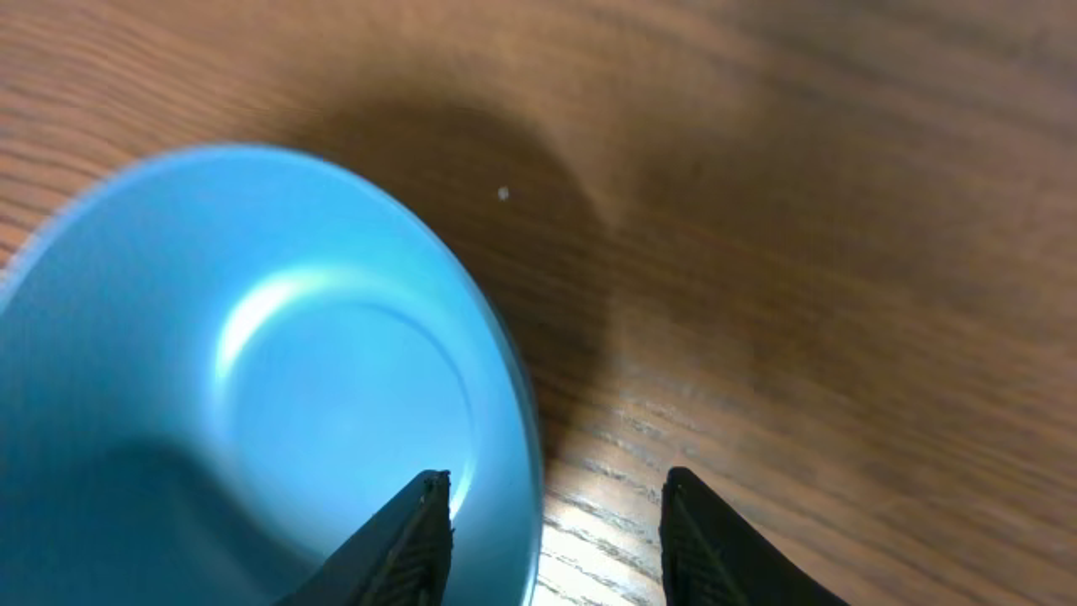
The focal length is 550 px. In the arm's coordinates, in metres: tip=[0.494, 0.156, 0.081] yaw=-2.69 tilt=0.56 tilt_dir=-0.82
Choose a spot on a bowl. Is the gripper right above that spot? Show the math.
Bowl: pixel (259, 362)
Going straight down, the gripper lands at: (587, 425)
Error right in the picture ≈ -0.121 m
Error up in the picture ≈ 0.020 m
Picture right, in the arm's axes = (cos(yaw), sin(yaw)) = (cos(-2.69), sin(-2.69)) = (-0.900, -0.436)
Picture up, in the arm's axes = (-sin(yaw), cos(yaw)) = (0.436, -0.900)
Move = error right × picture right + error up × picture up = -0.121 × (-0.900, -0.436) + 0.020 × (0.436, -0.900) = (0.118, 0.035) m
Goal = tip + move = (0.494, 0.156) + (0.118, 0.035) = (0.612, 0.191) m
Length of the move = √(0.118² + 0.035²) = 0.123 m
Lined up (within 0.02 m)? 0.123 ≥ 0.02, so no
